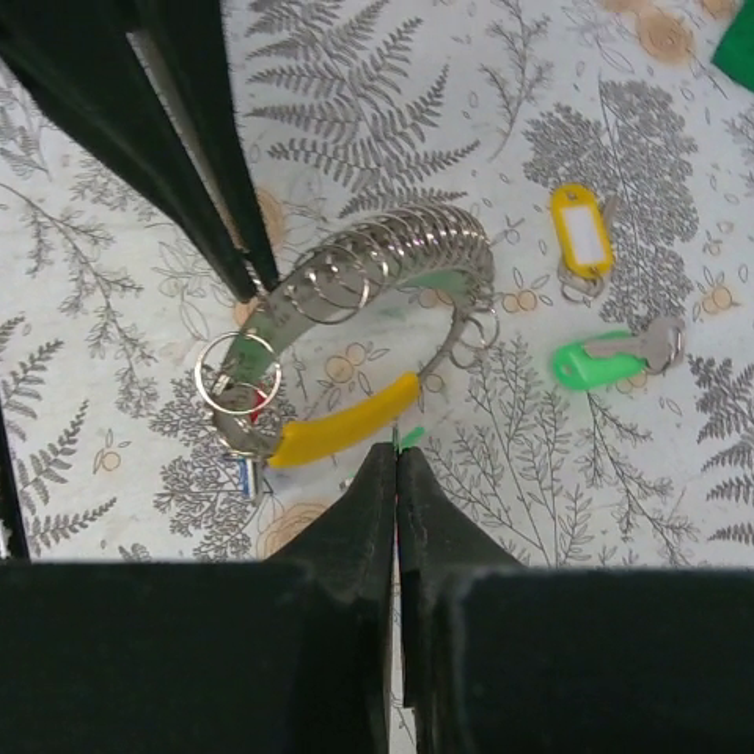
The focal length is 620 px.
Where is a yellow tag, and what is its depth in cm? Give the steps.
Pixel: (581, 234)
Endpoints: (557, 237), (603, 226)
Span in pixels = √((603 - 557)² + (237 - 226)²) = 47 px
Physical span ≈ 2.2 cm
Depth = focal length × physical span / span in pixels = 620 × 2.2 / 47 = 29.0 cm
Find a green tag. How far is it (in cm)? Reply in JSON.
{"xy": [578, 369], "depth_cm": 26.4}
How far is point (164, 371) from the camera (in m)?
0.259
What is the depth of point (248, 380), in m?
0.179
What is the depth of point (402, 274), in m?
0.183
